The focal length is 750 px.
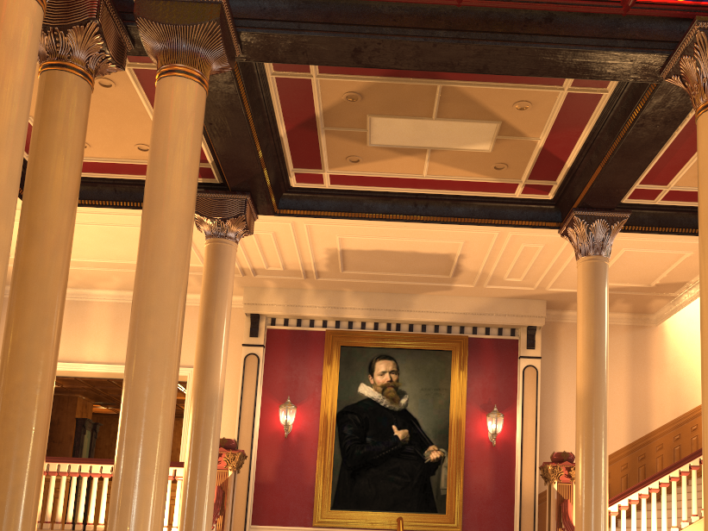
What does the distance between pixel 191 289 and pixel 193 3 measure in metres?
8.37

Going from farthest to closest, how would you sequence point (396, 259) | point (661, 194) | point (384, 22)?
point (396, 259) > point (661, 194) > point (384, 22)

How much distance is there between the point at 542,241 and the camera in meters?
10.6

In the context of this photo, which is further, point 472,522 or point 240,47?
point 472,522

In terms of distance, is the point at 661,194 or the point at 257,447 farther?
the point at 257,447

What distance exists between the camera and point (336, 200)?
30.4 ft

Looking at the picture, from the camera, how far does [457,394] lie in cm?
1288

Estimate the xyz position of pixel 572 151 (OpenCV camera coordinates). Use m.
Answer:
(2.26, -1.17, 8.05)

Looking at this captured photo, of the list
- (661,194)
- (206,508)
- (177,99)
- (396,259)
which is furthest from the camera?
(396,259)

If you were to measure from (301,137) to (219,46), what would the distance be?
2360 mm

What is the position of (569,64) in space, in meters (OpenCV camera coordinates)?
(1.67, -1.55, 6.18)

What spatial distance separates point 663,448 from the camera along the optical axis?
41.9ft

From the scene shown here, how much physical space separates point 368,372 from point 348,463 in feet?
5.34

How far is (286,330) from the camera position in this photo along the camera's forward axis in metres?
13.4

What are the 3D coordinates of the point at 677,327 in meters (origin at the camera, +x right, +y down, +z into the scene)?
(5.95, 1.12, 13.52)

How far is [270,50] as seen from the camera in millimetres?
6284

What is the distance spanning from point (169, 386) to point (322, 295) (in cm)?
825

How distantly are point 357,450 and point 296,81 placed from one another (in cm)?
725

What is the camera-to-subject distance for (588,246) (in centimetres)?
858

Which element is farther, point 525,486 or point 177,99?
point 525,486

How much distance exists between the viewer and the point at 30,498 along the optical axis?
4763 millimetres

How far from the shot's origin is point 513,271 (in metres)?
11.8

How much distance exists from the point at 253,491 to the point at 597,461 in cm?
662
